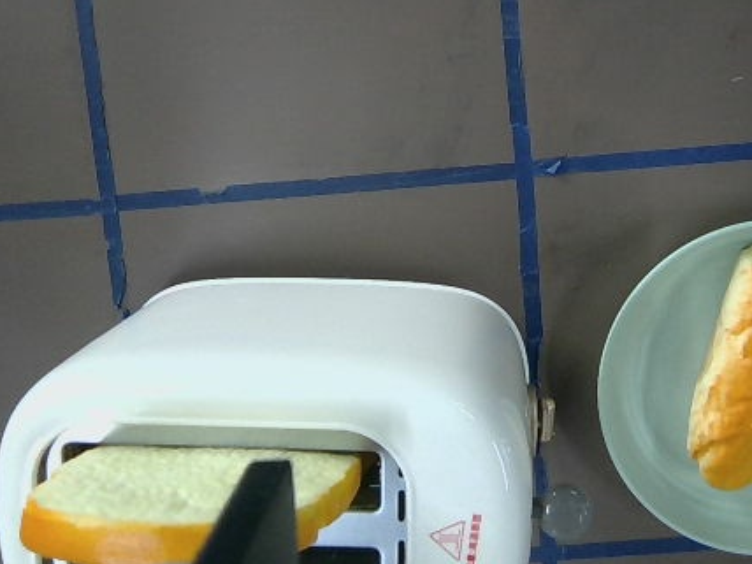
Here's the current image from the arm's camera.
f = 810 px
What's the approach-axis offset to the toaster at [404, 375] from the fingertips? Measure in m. 0.178 m
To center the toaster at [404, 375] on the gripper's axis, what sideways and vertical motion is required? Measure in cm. 4.3 cm left, 4.1 cm down
